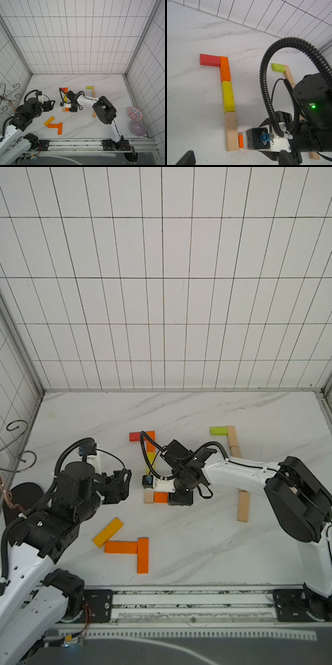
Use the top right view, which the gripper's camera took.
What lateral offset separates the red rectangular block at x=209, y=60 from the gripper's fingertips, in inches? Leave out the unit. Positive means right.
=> -2.9
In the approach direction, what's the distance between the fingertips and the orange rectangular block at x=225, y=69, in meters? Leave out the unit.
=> 0.281
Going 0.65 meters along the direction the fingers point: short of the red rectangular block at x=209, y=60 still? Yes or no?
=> no
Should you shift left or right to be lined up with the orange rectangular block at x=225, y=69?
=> left
